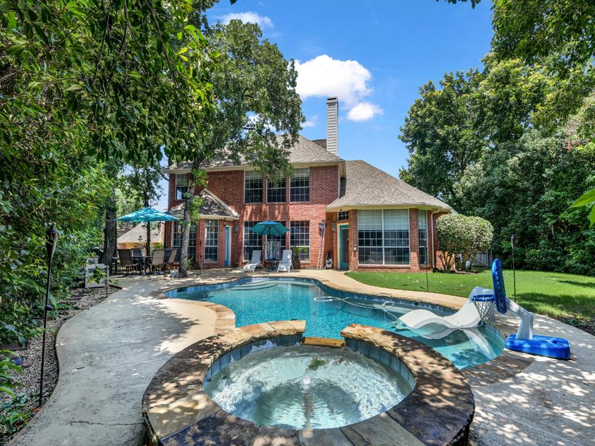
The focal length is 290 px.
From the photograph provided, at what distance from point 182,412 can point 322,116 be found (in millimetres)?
17723

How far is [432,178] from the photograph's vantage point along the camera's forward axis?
23343mm

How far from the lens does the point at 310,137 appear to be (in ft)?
70.0

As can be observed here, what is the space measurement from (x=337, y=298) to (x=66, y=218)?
688 cm

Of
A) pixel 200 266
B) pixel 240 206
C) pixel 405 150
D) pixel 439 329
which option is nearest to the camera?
pixel 439 329

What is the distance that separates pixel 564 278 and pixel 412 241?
5980 millimetres

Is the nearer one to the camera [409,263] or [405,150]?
[409,263]

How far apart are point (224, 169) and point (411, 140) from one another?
17.1 meters

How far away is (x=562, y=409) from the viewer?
2735mm

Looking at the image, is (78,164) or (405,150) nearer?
(78,164)

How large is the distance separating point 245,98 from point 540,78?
15.8 meters

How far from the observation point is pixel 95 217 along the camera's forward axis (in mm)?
5391

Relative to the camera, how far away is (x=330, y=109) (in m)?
17.6

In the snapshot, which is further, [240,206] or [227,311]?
[240,206]

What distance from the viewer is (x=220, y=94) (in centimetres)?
1085

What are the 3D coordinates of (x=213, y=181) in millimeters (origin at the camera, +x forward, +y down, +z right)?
(17113, -2487, -4989)

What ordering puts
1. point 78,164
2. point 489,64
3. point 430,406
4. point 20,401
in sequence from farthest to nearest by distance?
point 489,64
point 78,164
point 20,401
point 430,406

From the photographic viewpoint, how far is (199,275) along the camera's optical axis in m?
12.9

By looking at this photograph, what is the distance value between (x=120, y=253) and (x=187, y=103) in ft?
40.9

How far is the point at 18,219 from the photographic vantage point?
10.2 feet

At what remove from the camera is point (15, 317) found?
2728 mm

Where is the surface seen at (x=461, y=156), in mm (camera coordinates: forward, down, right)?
(22689, -5371, 13251)

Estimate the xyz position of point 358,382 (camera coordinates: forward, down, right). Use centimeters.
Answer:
(379, 211, 81)
